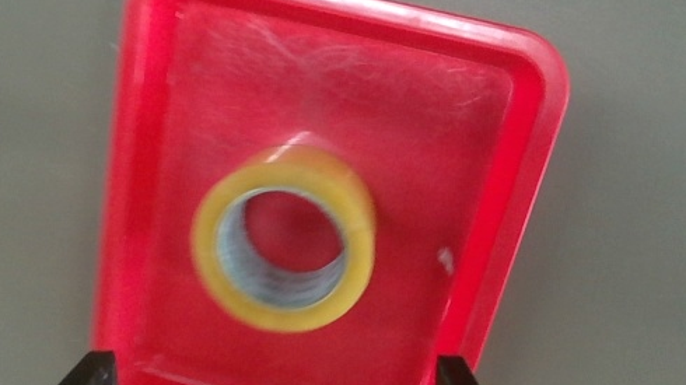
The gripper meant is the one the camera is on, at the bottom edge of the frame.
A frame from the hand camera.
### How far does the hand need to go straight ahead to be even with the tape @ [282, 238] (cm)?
approx. 22.0 cm

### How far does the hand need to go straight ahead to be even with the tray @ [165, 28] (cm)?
approx. 19.6 cm

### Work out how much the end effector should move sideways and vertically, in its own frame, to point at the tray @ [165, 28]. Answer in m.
0.083 m left, then 0.128 m up

